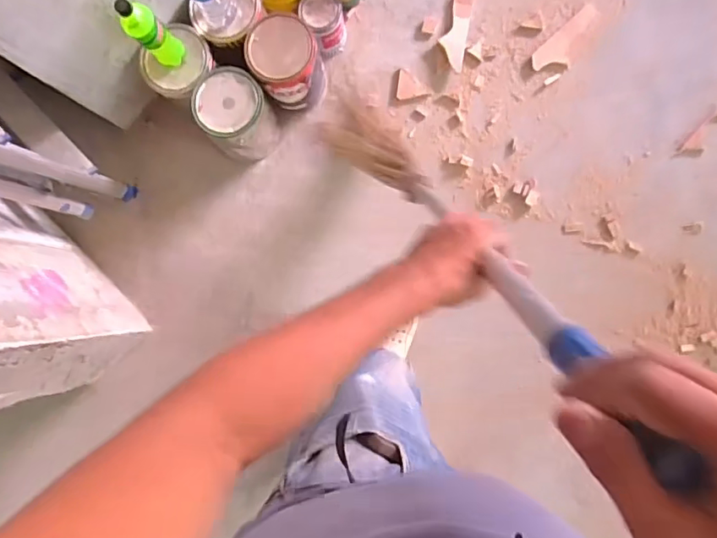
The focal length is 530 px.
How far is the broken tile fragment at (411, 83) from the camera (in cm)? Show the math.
Edge pixels: (395, 93), (431, 93)
Actual span ≈ 9.2 cm
Apparent span = 431 - 395 = 36 px
Distance = focal length × actual span / apparent span = 530 × 9.2 / 36 = 135.4 cm
